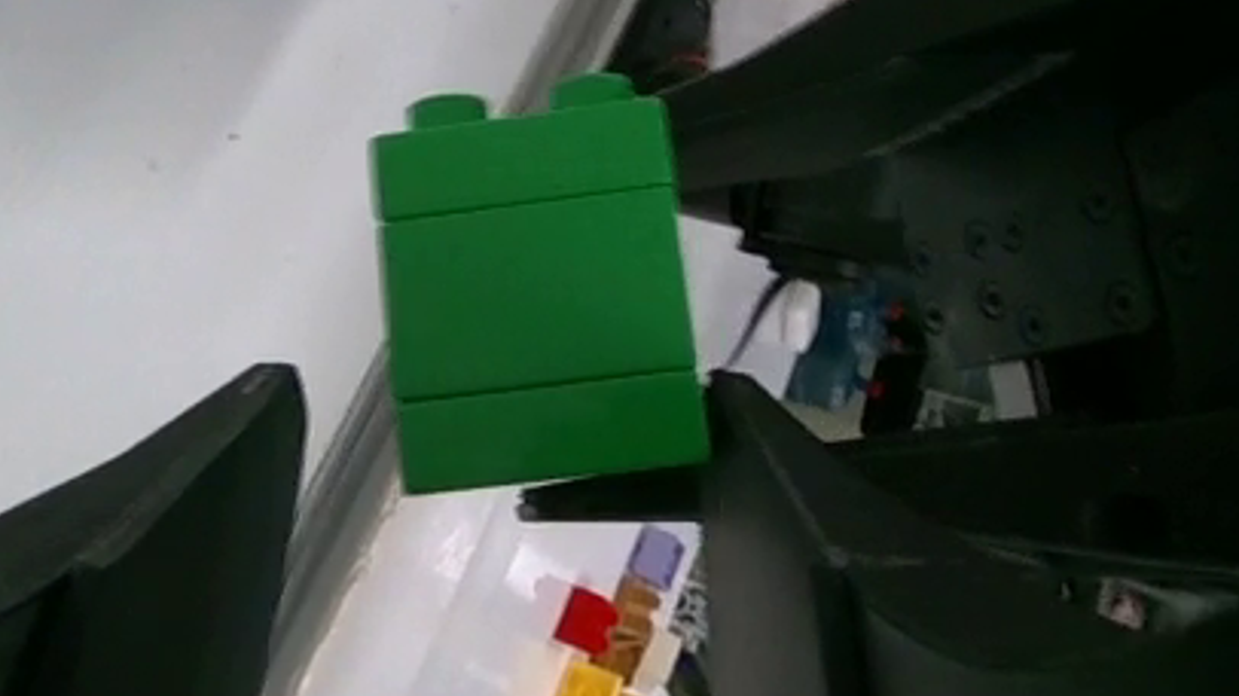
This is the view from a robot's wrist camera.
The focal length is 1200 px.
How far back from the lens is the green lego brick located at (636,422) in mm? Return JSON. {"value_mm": 124}
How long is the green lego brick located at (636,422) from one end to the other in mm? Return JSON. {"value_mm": 31}
